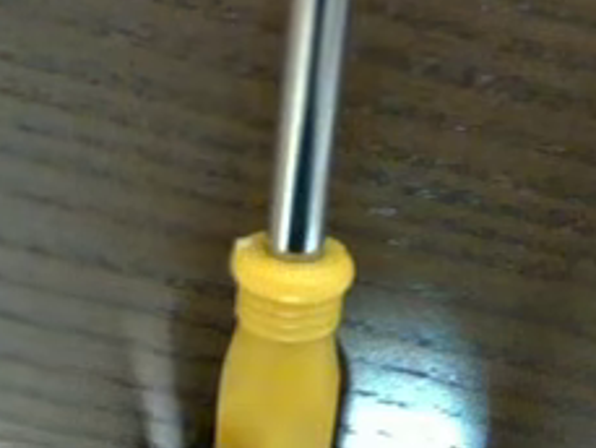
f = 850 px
camera range to the screwdriver at (277, 389)	3 inches
the spot at pixel (321, 293) observed depth	3 inches
est. distance the spot at pixel (284, 87) to the screwdriver at (277, 389)	1 inch
estimated depth of the spot at pixel (303, 352)	3 inches
